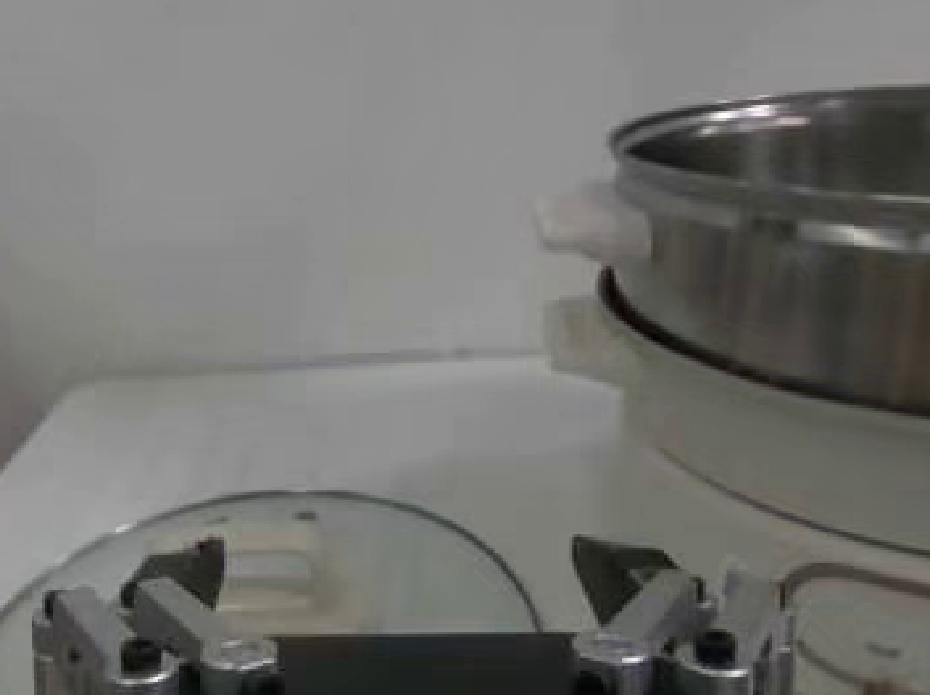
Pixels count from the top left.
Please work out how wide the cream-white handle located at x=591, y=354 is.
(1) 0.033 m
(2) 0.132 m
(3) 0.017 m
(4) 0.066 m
1

